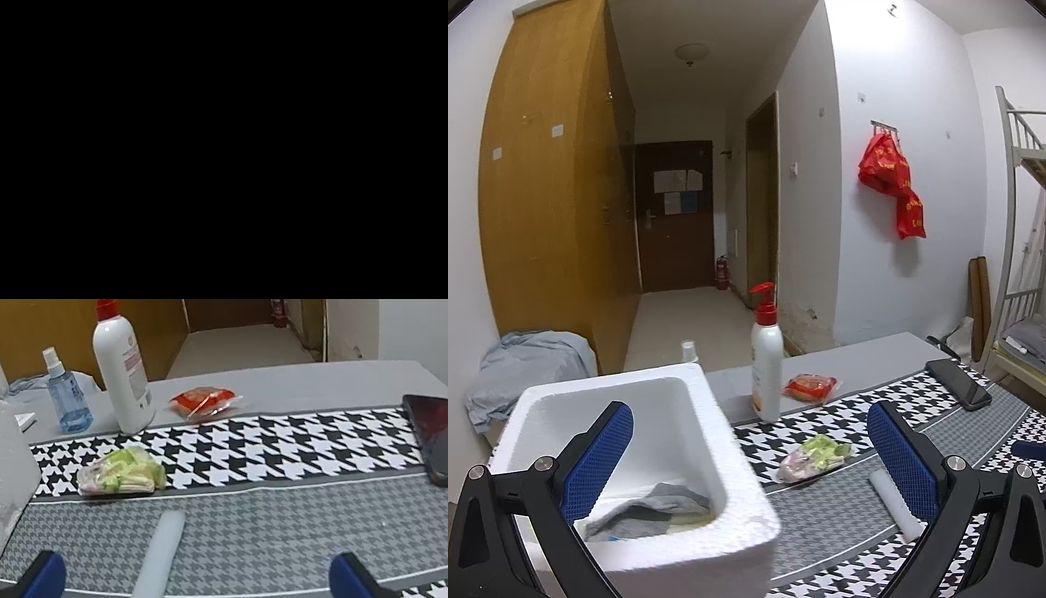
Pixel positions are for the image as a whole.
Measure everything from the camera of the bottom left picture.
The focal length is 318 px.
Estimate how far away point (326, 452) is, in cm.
30.3
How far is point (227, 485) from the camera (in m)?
0.291
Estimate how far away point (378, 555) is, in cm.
19.8
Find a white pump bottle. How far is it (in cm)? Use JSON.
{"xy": [121, 369], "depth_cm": 35.2}
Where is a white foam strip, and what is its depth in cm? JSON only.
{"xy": [155, 571], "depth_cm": 21.6}
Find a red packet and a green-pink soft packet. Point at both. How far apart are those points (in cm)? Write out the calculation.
Red packet: at (201, 400), depth ≈ 39.1 cm
Green-pink soft packet: at (124, 473), depth ≈ 29.6 cm
Offset in the image plane ≈ 11.4 cm
Depth offset = 39.1 − 29.6 = 9.5 cm
Straight-line distance = √(offset in the image plane² + depth offset²) = √(11.4² + 9.5²) = 14.8 cm
